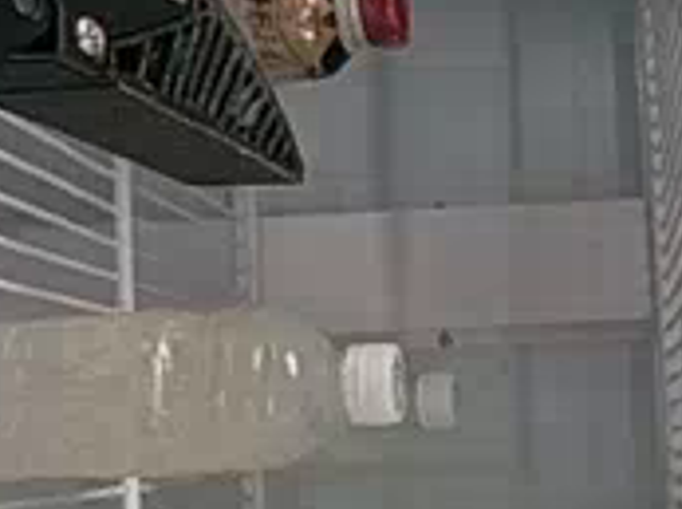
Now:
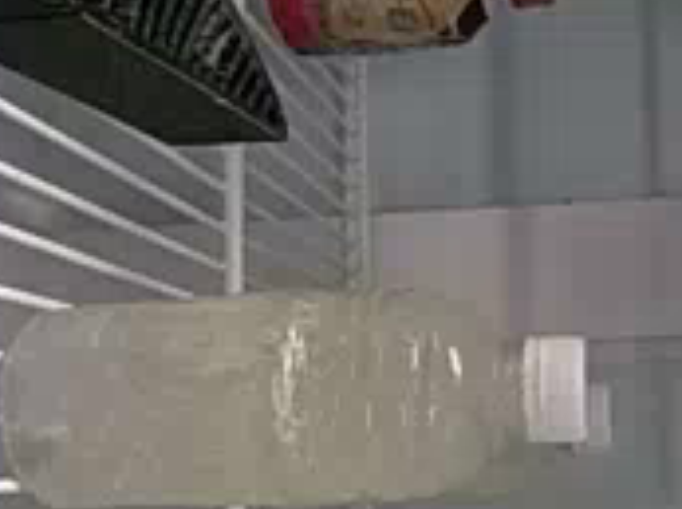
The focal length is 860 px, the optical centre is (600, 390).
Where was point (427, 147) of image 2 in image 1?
[312, 154]
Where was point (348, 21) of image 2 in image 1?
hidden
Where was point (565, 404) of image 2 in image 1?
[378, 395]
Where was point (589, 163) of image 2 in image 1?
[458, 170]
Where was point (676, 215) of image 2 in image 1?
[532, 218]
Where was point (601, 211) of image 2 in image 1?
[466, 214]
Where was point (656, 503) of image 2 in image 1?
[517, 470]
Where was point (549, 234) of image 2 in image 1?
[421, 235]
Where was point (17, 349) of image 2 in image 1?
out of view
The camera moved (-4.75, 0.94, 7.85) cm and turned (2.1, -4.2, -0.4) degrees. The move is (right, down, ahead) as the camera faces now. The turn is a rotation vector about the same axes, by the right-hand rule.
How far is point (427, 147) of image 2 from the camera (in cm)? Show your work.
Match in image 1: (312, 154)
Lens distortion: small
Without the rotation = (312, 154) rotated by (-2.1, 4.2, 0.4) degrees = (384, 190)
Shift in x = 384 - 427 = -43 px
Pixels from centre = 384 - 600 = -216 px
Depth = (focal length * move right - pixels from centre * move ahead) / shift = (860 * (-4.75) - (-216) * 7.85) / (-43) = (-4085 - (-1695.6)) / (-43) = -2389.4 / (-43) = 55.6 cm
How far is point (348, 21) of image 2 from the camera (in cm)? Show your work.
Match in image 1: hidden, so can't triangulate
Depth: about 38.3 cm
